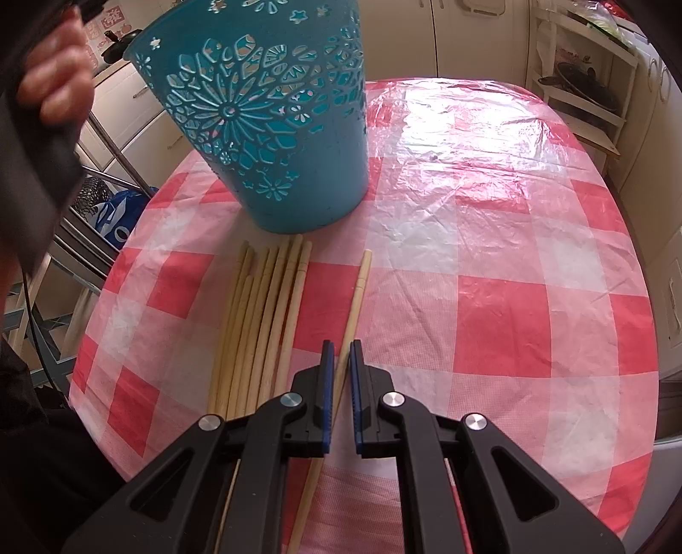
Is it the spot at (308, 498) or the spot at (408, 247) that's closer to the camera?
spot at (308, 498)
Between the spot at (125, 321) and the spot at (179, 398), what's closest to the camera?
spot at (179, 398)
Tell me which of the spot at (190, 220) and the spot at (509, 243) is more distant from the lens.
spot at (190, 220)
